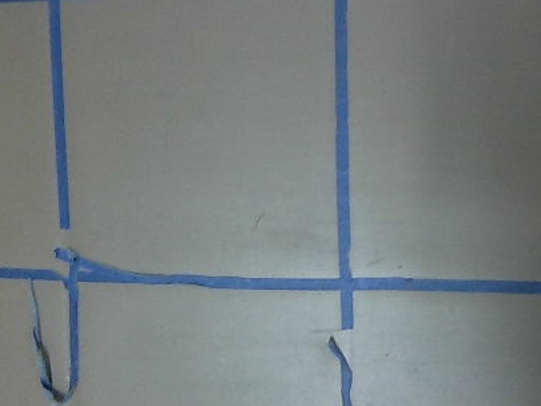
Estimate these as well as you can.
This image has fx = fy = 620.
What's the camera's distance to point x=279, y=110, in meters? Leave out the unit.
0.497
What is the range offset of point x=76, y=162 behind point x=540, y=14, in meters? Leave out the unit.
0.094
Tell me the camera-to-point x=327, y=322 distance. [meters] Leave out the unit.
0.499
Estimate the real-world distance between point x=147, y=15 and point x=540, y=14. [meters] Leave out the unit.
0.306
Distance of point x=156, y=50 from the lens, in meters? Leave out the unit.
0.517
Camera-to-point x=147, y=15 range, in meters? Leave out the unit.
0.516
